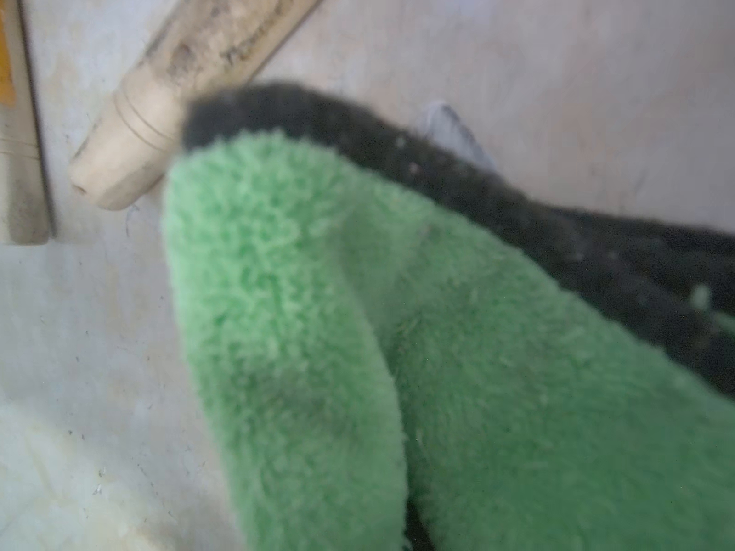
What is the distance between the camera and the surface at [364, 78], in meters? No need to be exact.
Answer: 0.08 m
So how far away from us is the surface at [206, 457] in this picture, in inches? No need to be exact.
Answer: 6 in
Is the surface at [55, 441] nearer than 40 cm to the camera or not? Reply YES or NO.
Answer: YES
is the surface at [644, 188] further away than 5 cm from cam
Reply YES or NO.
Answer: YES
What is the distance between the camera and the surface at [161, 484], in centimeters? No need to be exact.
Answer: 17 cm
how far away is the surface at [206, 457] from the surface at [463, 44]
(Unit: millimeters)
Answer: 178 mm
